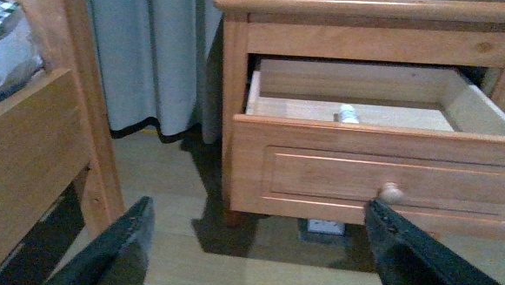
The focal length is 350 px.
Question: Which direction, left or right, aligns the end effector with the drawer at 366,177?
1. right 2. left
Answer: 1.

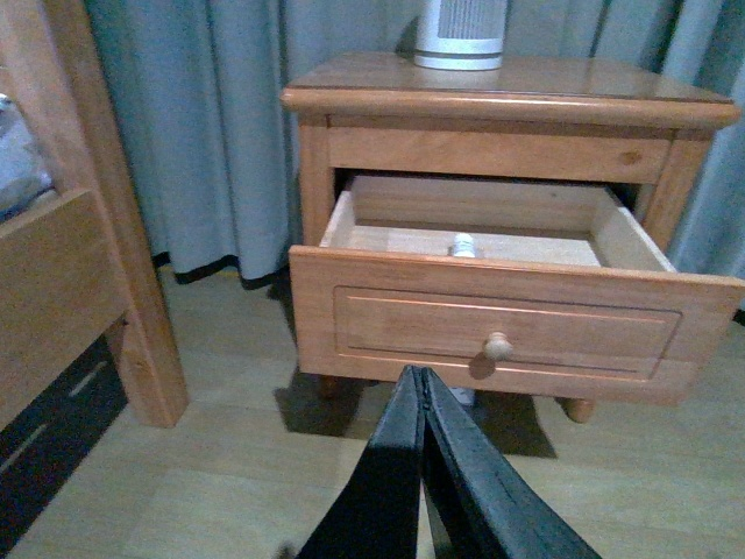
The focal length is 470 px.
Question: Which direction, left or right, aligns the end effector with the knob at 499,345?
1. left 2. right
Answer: 2.

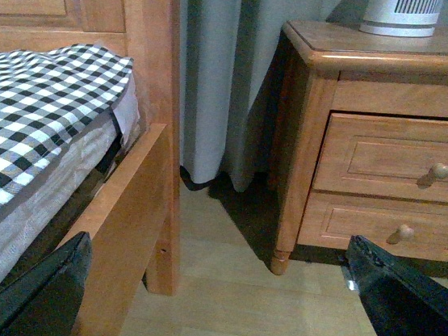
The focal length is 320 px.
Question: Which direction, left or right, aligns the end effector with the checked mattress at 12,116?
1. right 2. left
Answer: 2.

